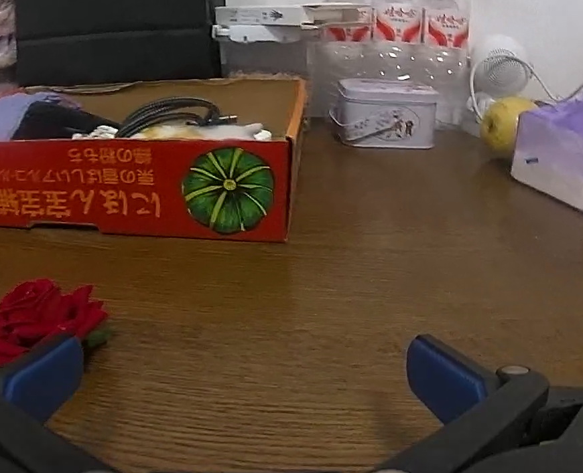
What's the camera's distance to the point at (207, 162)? 300 millimeters.
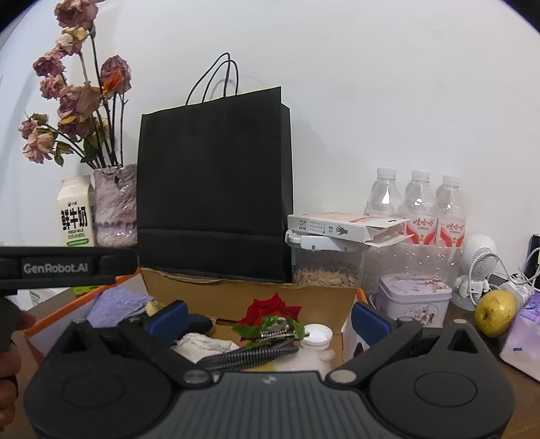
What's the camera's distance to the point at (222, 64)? 393 millimeters.
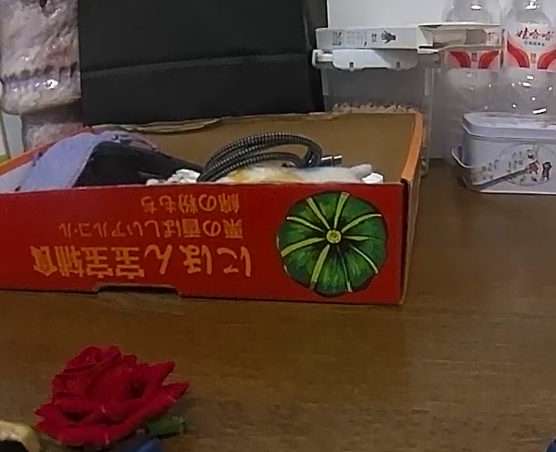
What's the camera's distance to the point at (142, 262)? 338 millimeters.
